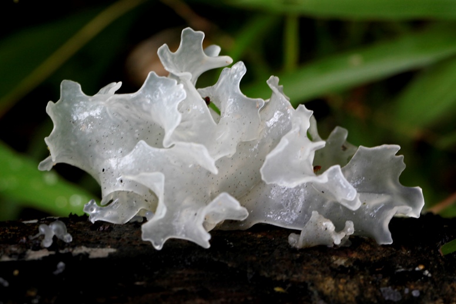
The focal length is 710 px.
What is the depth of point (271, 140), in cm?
12.0
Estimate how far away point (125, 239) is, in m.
0.12
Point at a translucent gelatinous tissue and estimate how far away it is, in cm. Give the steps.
Position in the image: (221, 157)
Edge pixels: (48, 113), (421, 201)
Apparent size = sqrt((421 - 48)**2 + (201 - 113)**2) = 383 px
Physical size ~ 6.4 cm
Distance from the camera = focal length * physical size / apparent size = 710 * 6.4 / 383 = 11.9 cm
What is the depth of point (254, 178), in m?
0.12
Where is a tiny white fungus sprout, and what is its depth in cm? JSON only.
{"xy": [52, 231], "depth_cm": 11.2}
